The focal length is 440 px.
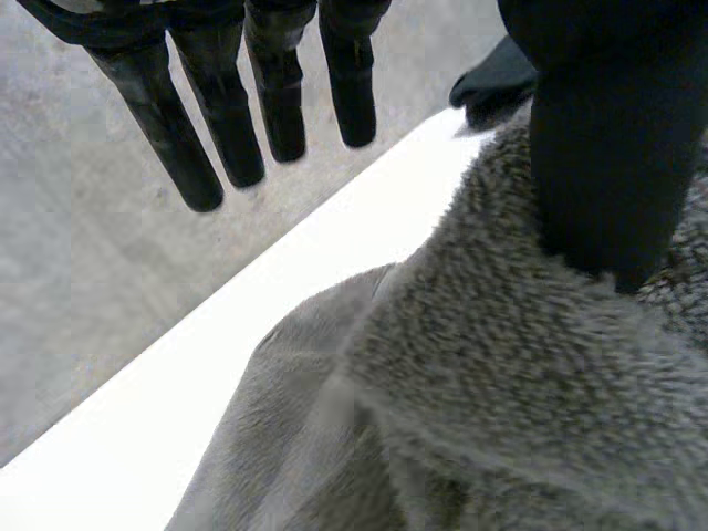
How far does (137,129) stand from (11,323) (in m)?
0.278

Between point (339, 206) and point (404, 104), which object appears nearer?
point (339, 206)

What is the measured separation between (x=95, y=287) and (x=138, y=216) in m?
0.105

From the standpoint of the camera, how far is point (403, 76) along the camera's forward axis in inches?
33.43

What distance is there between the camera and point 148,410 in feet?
1.291

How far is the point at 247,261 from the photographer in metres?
0.660

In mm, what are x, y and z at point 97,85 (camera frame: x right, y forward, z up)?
(-322, 539, 230)

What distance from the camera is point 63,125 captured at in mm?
518

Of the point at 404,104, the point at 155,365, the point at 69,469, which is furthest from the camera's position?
the point at 404,104

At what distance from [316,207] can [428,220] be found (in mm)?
350

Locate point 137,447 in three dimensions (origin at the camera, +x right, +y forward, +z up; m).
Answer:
(-0.174, 0.344, -0.143)

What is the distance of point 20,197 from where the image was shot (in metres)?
0.495

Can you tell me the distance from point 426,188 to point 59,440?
0.488 m

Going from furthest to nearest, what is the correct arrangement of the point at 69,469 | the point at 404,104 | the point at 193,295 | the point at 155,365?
the point at 404,104 > the point at 193,295 > the point at 155,365 > the point at 69,469

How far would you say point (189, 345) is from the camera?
48.4cm

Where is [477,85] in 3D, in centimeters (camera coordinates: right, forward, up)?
(15.0, 53.0, 22.5)

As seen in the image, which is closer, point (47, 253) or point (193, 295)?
point (47, 253)

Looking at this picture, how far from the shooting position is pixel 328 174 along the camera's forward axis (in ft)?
2.452

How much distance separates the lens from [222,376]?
0.369 m

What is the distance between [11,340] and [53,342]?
0.040 m

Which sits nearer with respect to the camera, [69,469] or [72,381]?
[69,469]

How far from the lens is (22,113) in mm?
495

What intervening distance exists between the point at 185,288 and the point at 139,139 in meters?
0.206
